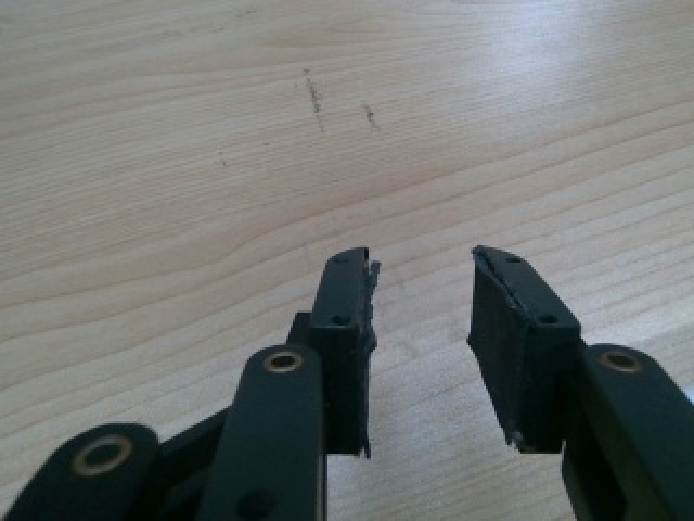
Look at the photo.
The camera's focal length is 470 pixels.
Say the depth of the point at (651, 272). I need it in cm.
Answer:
Roughly 15.2cm from the viewpoint.
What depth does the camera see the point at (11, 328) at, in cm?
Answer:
Around 16.7cm.
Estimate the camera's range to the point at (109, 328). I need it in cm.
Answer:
I'd say 16.3cm.
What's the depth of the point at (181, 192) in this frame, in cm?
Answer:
Depth: 19.0cm.
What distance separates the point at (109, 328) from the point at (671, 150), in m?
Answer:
I'd say 0.217m.
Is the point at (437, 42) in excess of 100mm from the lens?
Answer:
Yes.
